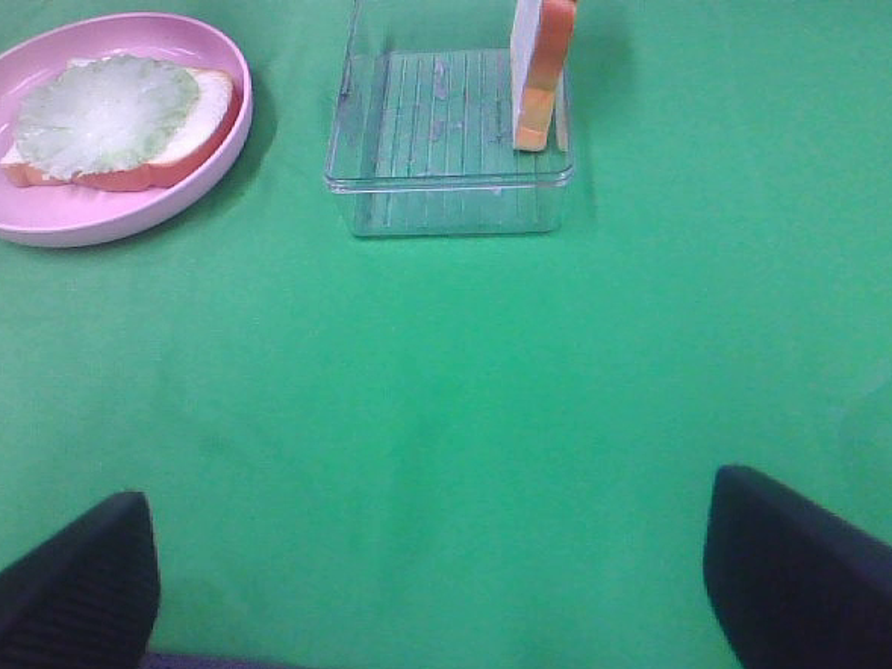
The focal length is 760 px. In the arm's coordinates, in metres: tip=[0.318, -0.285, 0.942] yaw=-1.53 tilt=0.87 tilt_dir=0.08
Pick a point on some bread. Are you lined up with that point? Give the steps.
Bread: pixel (542, 31)
Spot straight below the gripper: (429, 667)
Offset right in the image ≈ 0.063 m
Offset up in the image ≈ 0.296 m
Image right, in the arm's axes = (cos(yaw), sin(yaw)) = (cos(-1.53), sin(-1.53)) = (0.041, -0.999)
Image up, in the arm's axes = (-sin(yaw), cos(yaw)) = (0.999, 0.041)
Move = offset right × image right + offset up × image up = 0.063 × (0.041, -0.999) + 0.296 × (0.999, 0.041) = (0.298, -0.051) m
Target = tip + move = (0.318, -0.285) + (0.298, -0.051) = (0.616, -0.336) m
Distance to move = √(0.298² + (-0.051)²) = 0.302 m
Lined up (within 0.02 m)? 0.302 ≥ 0.02, so no
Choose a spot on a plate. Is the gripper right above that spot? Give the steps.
Plate: pixel (68, 215)
Spot straight below the gripper: (429, 667)
Offset right in the image ≈ -0.212 m
Offset up in the image ≈ 0.256 m
Image right, in the arm's axes = (cos(yaw), sin(yaw)) = (cos(-1.53), sin(-1.53)) = (0.041, -0.999)
Image up, in the arm's axes = (-sin(yaw), cos(yaw)) = (0.999, 0.041)
Move = offset right × image right + offset up × image up = -0.212 × (0.041, -0.999) + 0.256 × (0.999, 0.041) = (0.247, 0.222) m
Target = tip + move = (0.318, -0.285) + (0.247, 0.222) = (0.565, -0.063) m
Distance to move = √(0.247² + 0.222²) = 0.332 m
Lined up (within 0.02 m)? 0.332 ≥ 0.02, so no
